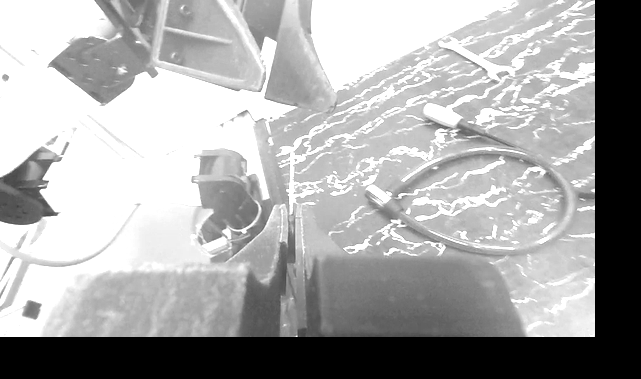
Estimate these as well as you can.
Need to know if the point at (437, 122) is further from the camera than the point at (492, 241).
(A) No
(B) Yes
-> B
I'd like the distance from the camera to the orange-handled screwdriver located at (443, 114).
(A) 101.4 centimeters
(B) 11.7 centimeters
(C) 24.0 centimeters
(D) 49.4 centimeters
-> D
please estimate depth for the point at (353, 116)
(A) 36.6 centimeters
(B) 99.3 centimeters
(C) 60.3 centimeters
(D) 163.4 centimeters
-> C
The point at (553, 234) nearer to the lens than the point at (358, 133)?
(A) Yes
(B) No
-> A
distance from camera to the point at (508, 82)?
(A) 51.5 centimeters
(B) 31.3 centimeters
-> A
